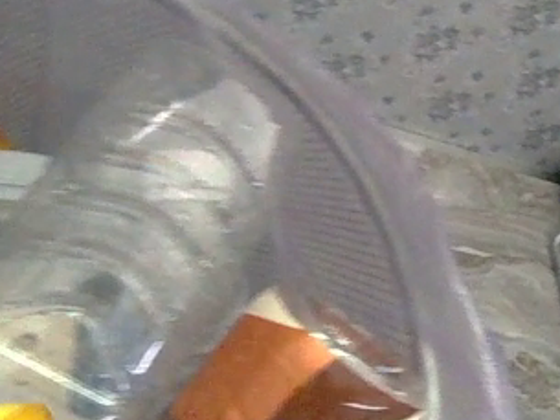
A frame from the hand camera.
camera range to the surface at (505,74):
64 cm.
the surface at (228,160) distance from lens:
23 cm.
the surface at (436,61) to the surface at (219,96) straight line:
43 cm.
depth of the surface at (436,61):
63 cm.
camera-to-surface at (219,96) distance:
24 cm.
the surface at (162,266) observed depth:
22 cm.
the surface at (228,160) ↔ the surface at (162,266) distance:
4 cm.
